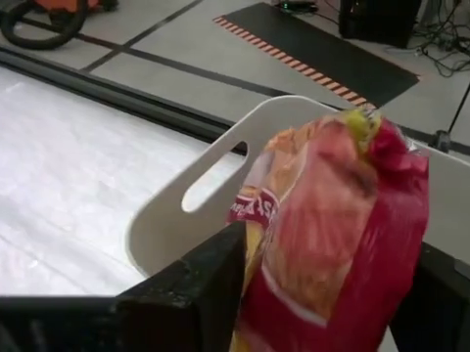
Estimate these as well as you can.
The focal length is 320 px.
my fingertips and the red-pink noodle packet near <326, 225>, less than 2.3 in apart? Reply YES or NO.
YES.

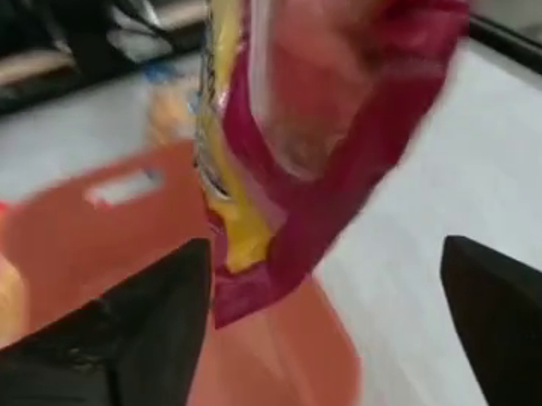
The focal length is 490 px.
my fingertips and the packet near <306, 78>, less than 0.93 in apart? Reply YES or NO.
NO.

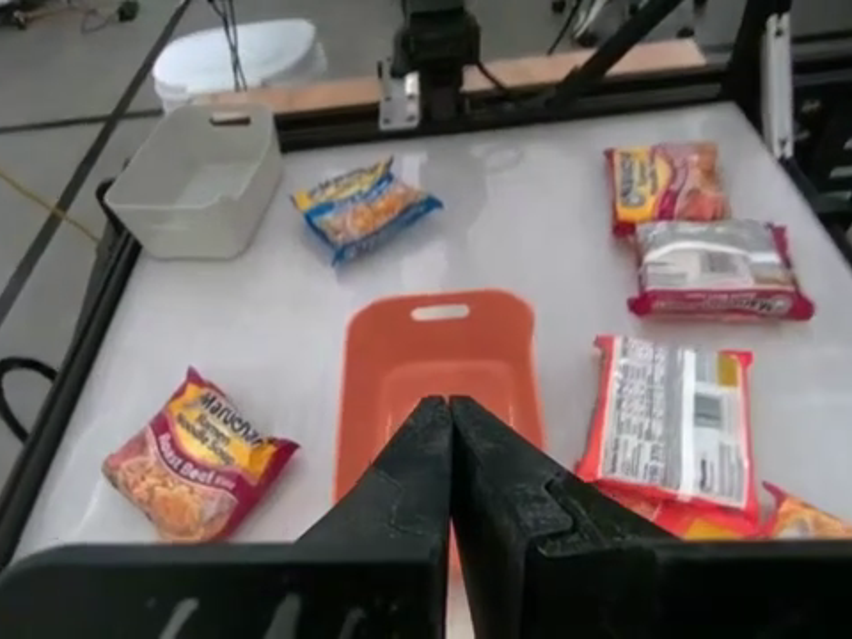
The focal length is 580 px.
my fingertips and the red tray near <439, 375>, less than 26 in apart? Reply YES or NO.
YES.

